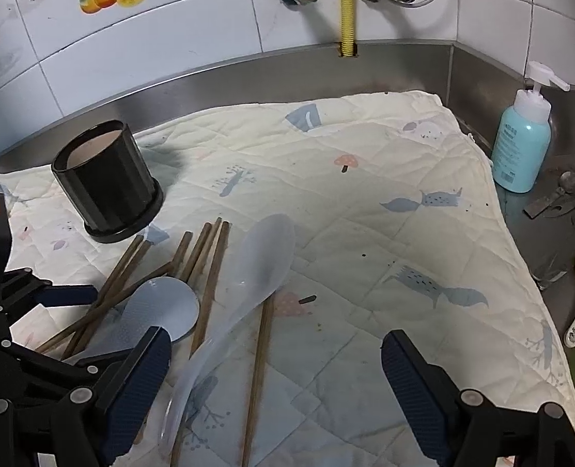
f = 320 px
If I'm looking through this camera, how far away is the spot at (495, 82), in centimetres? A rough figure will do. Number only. 34
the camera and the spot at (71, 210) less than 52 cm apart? Yes
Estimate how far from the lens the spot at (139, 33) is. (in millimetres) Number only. 340
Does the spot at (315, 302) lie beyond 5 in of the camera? Yes
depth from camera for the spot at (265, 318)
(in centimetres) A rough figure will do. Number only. 25
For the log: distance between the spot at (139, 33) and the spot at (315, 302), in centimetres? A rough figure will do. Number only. 41
